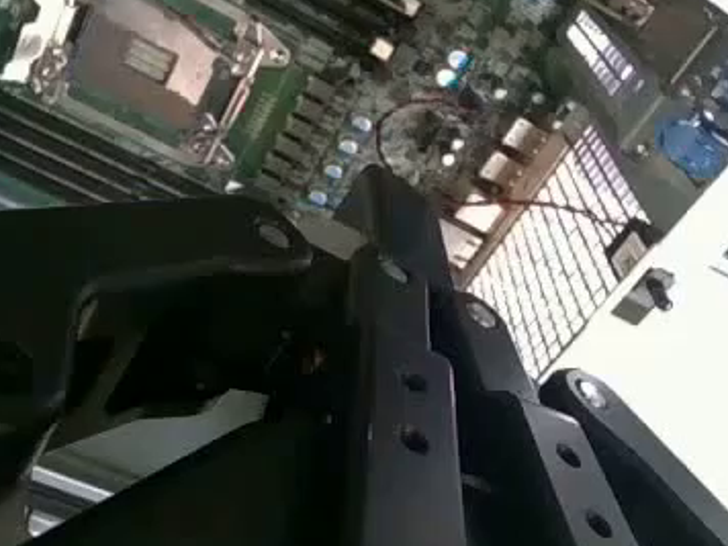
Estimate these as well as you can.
depth offset the spot at pixel (534, 348) relative to the spot at pixel (154, 307) - 163 millimeters
the spot at pixel (48, 414) range from camera - 69 millimeters
deeper object, the spot at pixel (23, 252) vs the spot at pixel (469, 336) - the spot at pixel (469, 336)
distance camera to the spot at pixel (60, 54) - 333 millimeters
the spot at pixel (391, 354) depth estimate - 94 millimeters
